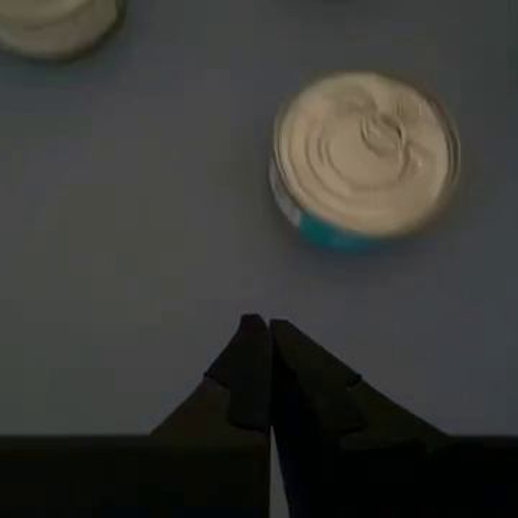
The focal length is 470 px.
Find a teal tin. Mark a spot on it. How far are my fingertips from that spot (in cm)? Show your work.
Where the fingertips would meet: at (276, 344), depth ≈ 11.0 cm
Teal tin: at (367, 156), depth ≈ 21.6 cm
Ahead = object depth − fingertip depth = 21.6 − 11.0 = 10.6 cm
Right of the fingertips ≈ 5.2 cm
Down from the fingertips ≈ -6.9 cm
Distance = √(ahead² + right² + down²) = √(10.6² + 5.2² + (-6.9)²) = 13.7 cm
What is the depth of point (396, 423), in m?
0.062
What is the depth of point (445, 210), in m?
0.242
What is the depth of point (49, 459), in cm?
3.5
